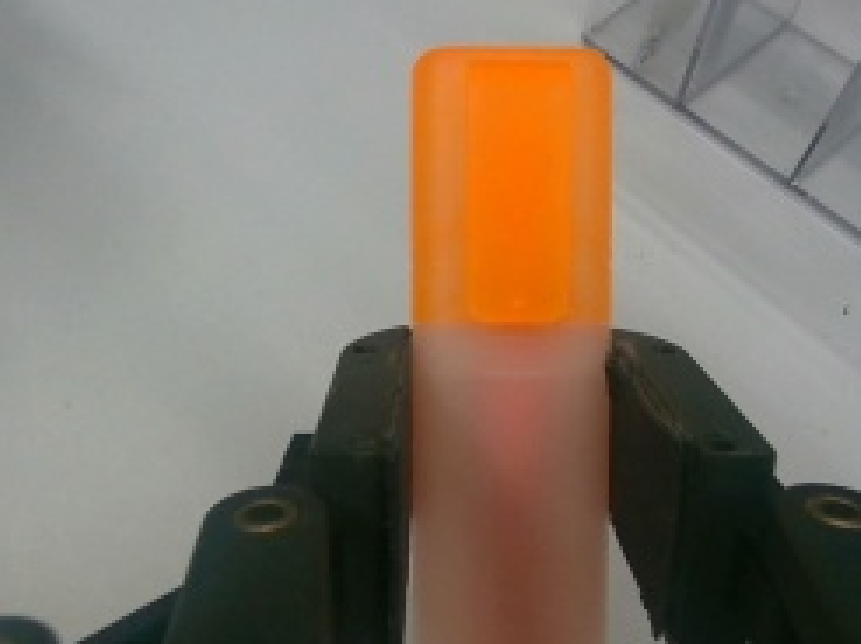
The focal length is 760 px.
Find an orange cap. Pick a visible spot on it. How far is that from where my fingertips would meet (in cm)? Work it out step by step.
Where the fingertips would meet: at (502, 407), depth: about 11.2 cm
Orange cap: at (509, 103), depth: about 8.2 cm
Forward = object depth - fingertip depth = 8.2 - 11.2 = -3.0 cm
Right of the fingertips: about -0.2 cm
Down from the fingertips: about -3.5 cm
Total distance = sqrt(forward^2 + right^2 + down^2) = sqrt((-3.0)^2 + (-0.2)^2 + (-3.5)^2) = 4.6 cm
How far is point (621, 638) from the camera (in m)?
0.161
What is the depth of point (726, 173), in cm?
22.1
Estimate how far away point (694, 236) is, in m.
0.211
